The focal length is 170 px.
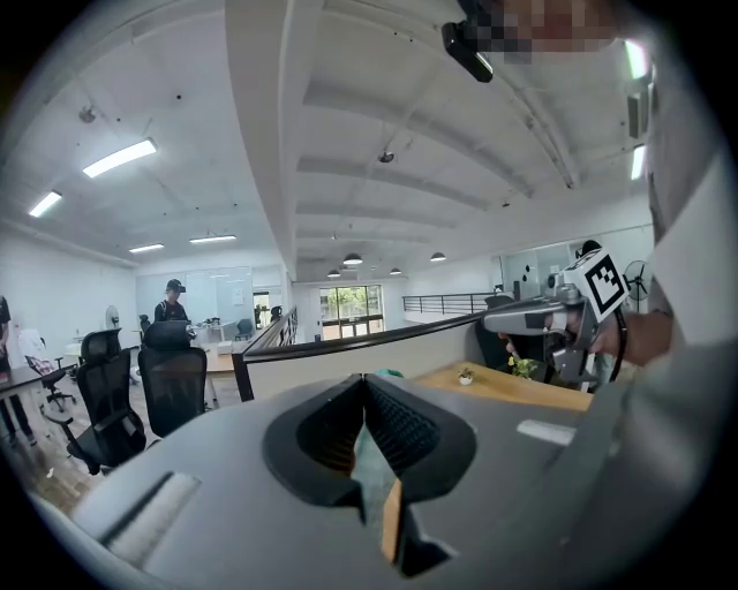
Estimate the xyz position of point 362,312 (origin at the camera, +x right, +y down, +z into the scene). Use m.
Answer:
(-0.039, 0.837, 7.015)

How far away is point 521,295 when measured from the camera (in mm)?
4648

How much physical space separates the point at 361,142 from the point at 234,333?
531.1cm

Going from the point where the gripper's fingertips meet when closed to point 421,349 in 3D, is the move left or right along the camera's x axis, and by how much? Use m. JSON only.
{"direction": "right", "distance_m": 0.322}

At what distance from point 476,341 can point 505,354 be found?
23.0 cm

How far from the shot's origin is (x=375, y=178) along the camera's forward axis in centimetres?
319.1

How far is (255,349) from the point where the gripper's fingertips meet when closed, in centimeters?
88.8

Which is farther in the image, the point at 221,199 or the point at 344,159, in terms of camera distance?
the point at 221,199

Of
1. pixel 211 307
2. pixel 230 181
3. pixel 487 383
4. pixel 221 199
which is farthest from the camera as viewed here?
pixel 211 307

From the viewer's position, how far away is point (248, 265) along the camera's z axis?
4.516m

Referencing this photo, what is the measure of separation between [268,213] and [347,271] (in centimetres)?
557.7

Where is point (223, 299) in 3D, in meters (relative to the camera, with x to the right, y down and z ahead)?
(-3.913, 0.188, 4.081)

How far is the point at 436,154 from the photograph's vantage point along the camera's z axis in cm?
267.2

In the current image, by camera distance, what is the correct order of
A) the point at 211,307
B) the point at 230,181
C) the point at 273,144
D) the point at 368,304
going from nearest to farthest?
the point at 273,144
the point at 230,181
the point at 211,307
the point at 368,304

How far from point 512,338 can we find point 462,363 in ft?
3.214

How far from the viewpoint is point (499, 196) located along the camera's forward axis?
387.0cm

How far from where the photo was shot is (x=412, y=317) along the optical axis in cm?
701.7

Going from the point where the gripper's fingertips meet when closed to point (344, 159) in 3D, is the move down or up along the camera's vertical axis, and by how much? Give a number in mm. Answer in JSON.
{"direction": "up", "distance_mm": 2513}

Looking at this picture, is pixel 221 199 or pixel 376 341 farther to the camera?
pixel 221 199

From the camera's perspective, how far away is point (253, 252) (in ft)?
15.136

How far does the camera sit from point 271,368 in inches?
26.39

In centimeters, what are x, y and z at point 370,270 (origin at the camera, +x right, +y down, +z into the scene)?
(29.4, -91.7, 711.4)

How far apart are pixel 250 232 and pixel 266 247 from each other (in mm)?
669

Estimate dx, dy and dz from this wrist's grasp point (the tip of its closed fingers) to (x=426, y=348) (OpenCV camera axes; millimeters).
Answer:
(354, 274, 838)

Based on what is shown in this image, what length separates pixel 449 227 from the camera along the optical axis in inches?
224.87

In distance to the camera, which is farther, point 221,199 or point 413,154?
point 221,199

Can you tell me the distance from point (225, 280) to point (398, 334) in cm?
526.9
